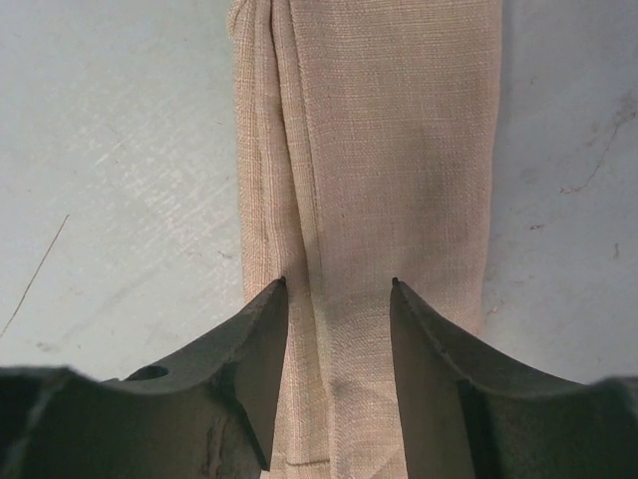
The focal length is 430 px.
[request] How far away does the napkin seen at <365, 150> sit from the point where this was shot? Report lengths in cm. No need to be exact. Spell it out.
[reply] Fifteen centimetres
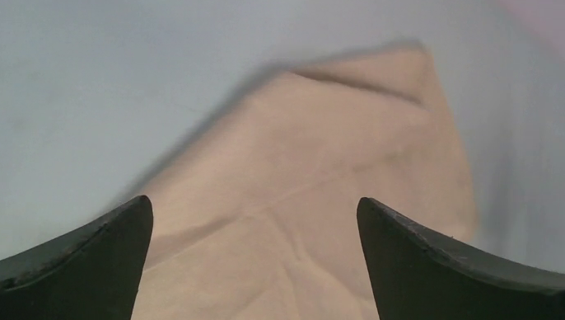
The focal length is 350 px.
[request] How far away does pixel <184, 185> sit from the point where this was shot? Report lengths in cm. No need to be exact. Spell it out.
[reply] Thirty-one centimetres
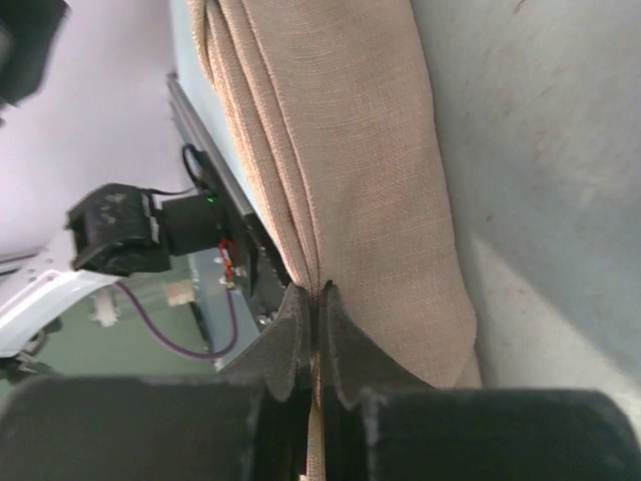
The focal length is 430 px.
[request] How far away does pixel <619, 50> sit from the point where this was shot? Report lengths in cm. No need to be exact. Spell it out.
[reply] Ten centimetres
